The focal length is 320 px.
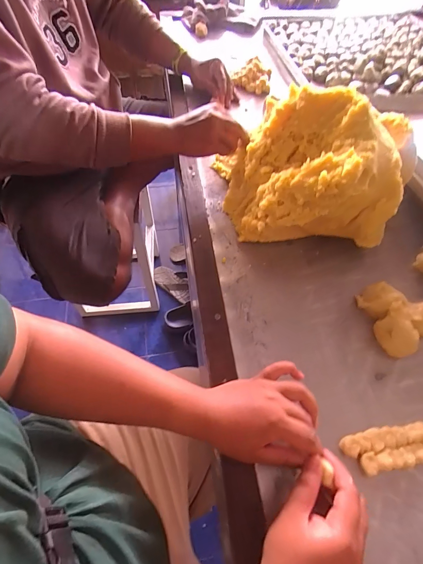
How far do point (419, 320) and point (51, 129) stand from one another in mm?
607

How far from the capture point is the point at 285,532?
289 millimetres

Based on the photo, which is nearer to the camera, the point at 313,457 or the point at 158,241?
the point at 313,457

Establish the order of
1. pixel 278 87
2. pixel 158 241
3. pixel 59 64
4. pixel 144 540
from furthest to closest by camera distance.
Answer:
1. pixel 158 241
2. pixel 278 87
3. pixel 59 64
4. pixel 144 540

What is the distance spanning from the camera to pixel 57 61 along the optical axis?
0.583 meters

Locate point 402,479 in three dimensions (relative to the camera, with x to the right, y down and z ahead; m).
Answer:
(0.222, 0.229, 0.368)

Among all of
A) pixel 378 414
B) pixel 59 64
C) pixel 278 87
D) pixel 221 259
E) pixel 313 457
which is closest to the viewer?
pixel 313 457

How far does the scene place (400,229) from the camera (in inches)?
23.89

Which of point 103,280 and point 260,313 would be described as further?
point 103,280

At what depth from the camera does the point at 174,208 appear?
146.9cm

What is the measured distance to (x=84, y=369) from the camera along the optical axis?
32.6 centimetres

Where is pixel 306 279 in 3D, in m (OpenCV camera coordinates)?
(0.153, -0.004, 0.513)

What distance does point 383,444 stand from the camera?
0.380 meters

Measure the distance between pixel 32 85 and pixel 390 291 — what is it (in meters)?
0.591

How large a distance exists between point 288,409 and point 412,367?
0.733 feet

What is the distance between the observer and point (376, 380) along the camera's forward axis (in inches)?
17.11

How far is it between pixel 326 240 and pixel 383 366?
0.730 ft

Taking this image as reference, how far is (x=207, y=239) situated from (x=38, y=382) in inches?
12.90

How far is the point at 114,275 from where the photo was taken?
0.588 metres

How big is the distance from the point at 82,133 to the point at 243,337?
0.397m

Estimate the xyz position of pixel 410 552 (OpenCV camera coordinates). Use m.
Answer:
(0.206, 0.281, 0.329)

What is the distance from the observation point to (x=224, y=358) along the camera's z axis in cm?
43.6

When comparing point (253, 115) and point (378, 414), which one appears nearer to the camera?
point (378, 414)
